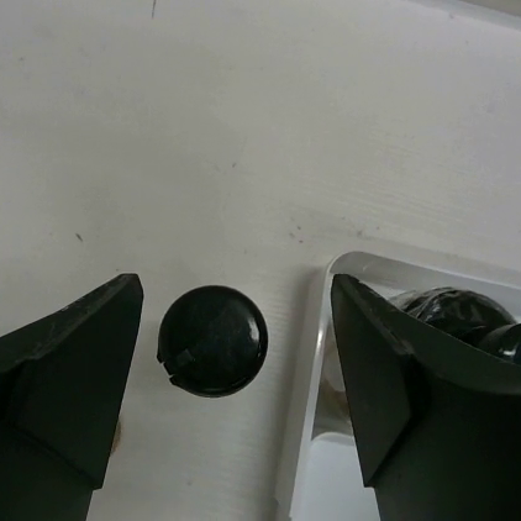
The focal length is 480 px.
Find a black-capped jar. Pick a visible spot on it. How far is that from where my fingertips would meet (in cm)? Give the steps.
Where the fingertips would meet: at (234, 285), depth ≈ 14.9 cm
Black-capped jar: at (214, 340), depth ≈ 17.9 cm
Forward = object depth - fingertip depth = 17.9 - 14.9 = 3.0 cm
Right of the fingertips ≈ -0.9 cm
Down from the fingertips ≈ 2.4 cm
Straight-line distance = √(forward² + right² + down²) = √(3.0² + (-0.9)² + 2.4²) = 3.9 cm
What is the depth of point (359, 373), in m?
0.113
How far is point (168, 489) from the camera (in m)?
0.254
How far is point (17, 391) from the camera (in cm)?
7.2
